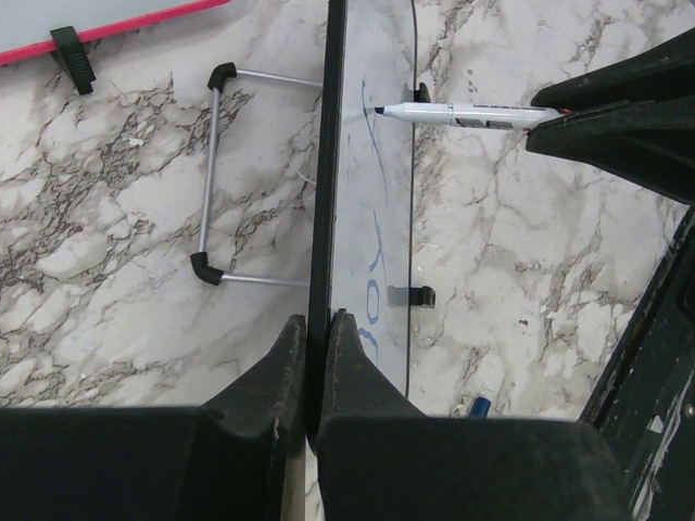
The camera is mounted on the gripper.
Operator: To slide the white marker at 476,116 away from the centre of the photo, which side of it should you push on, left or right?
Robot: Left
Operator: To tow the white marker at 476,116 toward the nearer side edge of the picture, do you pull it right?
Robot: Yes
